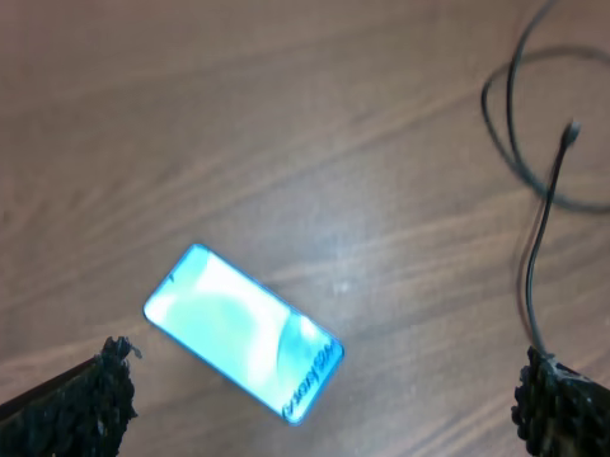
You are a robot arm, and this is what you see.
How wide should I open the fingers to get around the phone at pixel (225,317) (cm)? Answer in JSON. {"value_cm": 7.3}
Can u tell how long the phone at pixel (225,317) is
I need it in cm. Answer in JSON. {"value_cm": 15.5}
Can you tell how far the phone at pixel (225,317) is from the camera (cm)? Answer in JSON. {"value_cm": 33.7}
